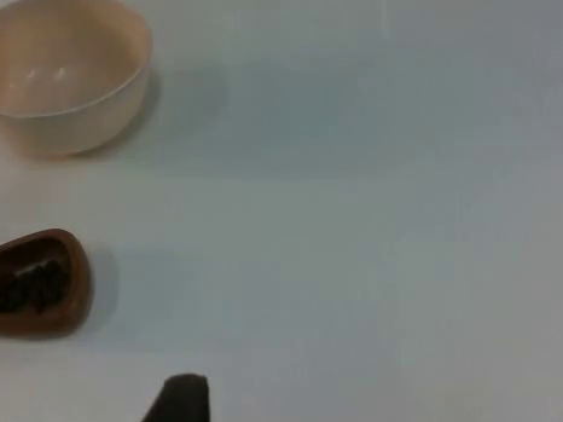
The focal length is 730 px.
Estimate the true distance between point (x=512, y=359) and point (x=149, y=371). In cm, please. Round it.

21 centimetres

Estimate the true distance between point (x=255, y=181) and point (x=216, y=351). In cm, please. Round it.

14 centimetres

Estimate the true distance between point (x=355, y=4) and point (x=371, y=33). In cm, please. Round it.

5 centimetres

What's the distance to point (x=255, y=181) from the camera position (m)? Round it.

0.54 metres

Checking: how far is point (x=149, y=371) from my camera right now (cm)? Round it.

44 centimetres

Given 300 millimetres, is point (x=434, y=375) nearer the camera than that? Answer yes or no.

no

